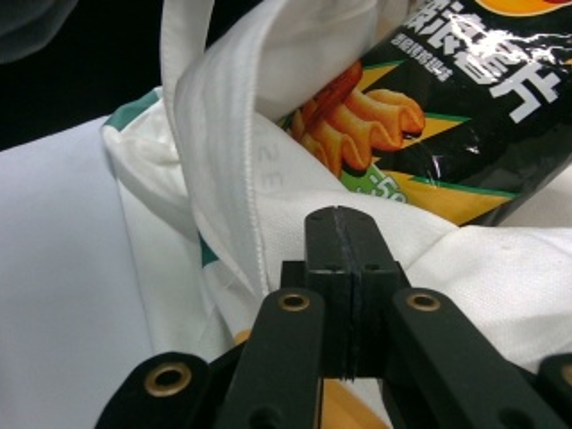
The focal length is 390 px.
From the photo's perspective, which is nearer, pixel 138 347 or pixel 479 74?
pixel 479 74

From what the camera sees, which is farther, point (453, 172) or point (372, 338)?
point (453, 172)

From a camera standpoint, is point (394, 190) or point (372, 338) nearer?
point (372, 338)

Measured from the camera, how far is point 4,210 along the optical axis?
10.72 inches

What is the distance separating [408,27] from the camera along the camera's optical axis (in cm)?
18.7

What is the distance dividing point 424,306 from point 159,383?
47 mm

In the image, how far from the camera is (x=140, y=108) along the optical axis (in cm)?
30.6

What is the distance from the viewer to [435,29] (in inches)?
7.05

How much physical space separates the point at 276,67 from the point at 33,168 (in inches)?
8.87

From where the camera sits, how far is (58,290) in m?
0.226

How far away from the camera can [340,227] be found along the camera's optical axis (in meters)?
0.101

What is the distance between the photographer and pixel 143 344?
0.661 feet

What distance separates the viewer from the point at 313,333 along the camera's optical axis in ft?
0.208

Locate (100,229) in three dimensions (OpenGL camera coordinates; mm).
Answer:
(-120, -10, -256)

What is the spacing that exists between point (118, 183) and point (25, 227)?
0.064 m

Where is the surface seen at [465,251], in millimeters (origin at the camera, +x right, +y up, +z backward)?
(60, -12, -126)

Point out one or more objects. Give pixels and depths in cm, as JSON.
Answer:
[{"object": "chip bag", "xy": [481, 99], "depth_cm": 16.3}]

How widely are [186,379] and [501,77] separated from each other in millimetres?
171
